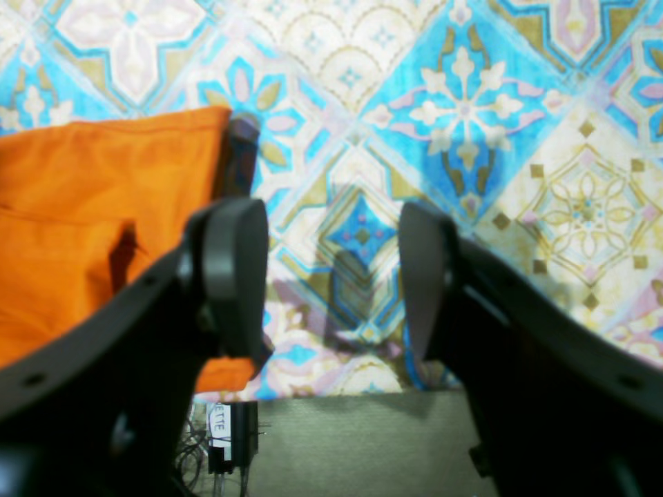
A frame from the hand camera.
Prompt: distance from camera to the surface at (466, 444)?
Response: roughly 92.0 cm

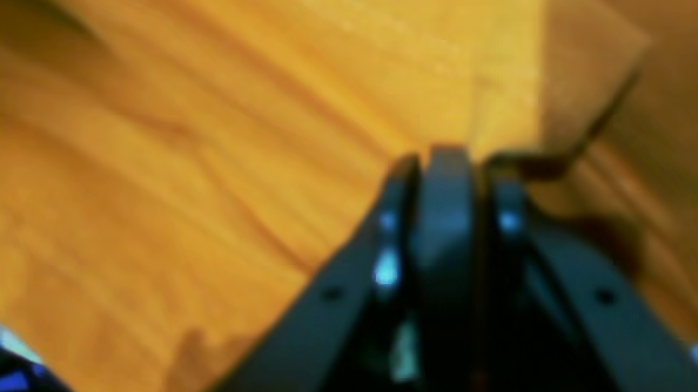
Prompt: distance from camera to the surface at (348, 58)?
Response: roughly 12.4 cm

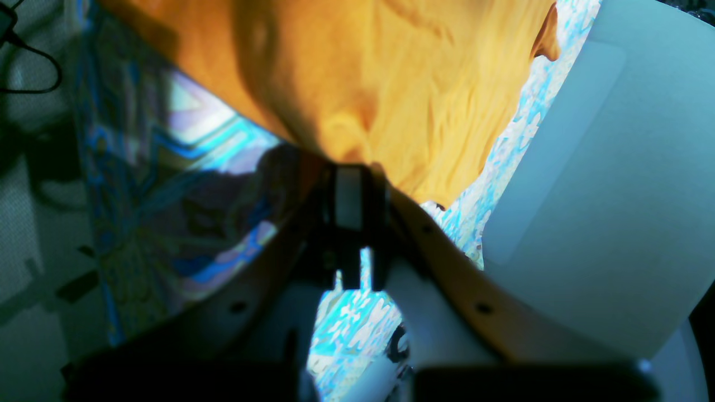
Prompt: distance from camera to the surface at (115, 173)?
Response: roughly 10.9 cm

